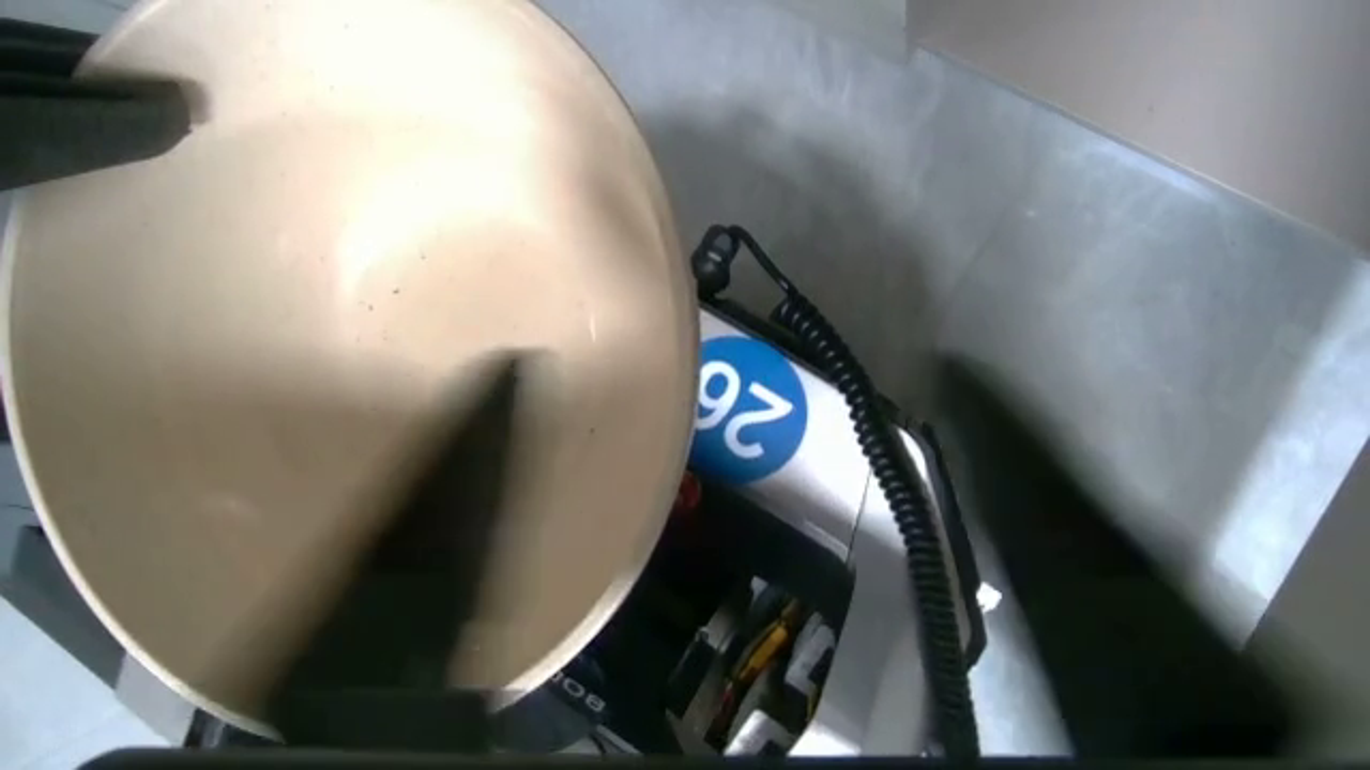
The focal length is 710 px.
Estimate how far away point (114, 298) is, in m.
0.137
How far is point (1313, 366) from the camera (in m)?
0.573
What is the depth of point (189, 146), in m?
0.134
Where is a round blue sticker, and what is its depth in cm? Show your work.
Position in the image: (754, 405)
Edge pixels: (743, 482), (759, 342)
Apparent size = sqrt((759 - 743)^2 + (482 - 342)^2) = 141 px
Real size ≈ 9.8 cm
Depth = focal length * real size / apparent size = 710 * 9.8 / 141 = 49.3 cm
